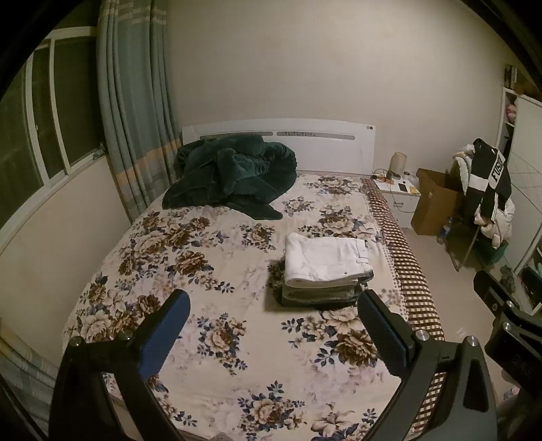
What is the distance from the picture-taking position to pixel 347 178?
5.528ft

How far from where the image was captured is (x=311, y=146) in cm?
171.8

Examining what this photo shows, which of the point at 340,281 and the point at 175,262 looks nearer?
the point at 340,281

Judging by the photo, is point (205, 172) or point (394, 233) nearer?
point (394, 233)

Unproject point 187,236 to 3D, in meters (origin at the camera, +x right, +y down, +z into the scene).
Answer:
(-0.478, 0.034, 1.093)

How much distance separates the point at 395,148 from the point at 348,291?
167.4 cm

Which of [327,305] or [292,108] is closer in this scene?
[327,305]

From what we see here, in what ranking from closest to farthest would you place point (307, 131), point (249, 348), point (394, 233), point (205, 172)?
point (249, 348) < point (394, 233) < point (205, 172) < point (307, 131)

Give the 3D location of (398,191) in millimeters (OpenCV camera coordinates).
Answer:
(1103, -343, 1582)

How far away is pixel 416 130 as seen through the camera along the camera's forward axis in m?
1.50

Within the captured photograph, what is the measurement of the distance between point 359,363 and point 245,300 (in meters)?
0.50

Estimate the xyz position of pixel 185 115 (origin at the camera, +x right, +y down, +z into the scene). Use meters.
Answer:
(-0.857, -1.119, 1.678)

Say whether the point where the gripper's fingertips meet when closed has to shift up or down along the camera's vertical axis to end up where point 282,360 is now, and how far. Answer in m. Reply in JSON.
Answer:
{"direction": "down", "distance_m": 0.397}

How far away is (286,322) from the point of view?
28.07 inches

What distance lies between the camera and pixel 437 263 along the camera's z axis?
1.49 m

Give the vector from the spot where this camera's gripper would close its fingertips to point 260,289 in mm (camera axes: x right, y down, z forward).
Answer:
(-55, 206, 705)

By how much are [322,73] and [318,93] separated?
194mm

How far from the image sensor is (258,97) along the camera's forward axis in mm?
1548

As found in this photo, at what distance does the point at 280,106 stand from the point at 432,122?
1518mm

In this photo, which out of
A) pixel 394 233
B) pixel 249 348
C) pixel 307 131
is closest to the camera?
pixel 249 348

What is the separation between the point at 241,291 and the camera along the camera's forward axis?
827 millimetres

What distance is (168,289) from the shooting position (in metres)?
0.82

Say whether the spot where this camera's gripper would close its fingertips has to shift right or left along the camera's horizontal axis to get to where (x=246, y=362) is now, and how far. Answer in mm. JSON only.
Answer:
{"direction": "left", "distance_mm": 90}

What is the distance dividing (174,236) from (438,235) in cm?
240.6

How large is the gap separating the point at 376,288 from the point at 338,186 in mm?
981

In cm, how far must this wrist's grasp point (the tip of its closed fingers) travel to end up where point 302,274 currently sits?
52.2

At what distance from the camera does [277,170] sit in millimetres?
1557
